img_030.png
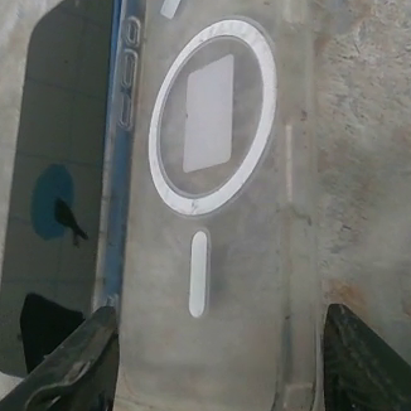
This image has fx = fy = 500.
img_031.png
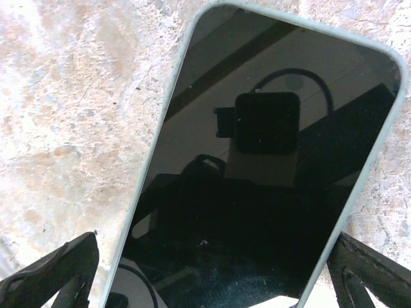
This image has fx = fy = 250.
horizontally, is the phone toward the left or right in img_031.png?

Right

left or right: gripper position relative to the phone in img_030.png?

Right

